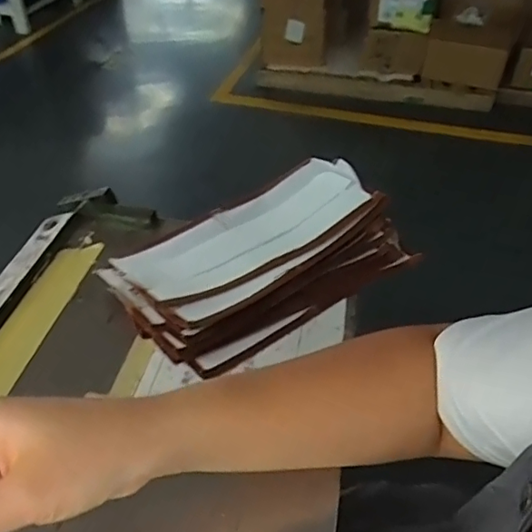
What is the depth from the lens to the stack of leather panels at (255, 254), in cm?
47.1
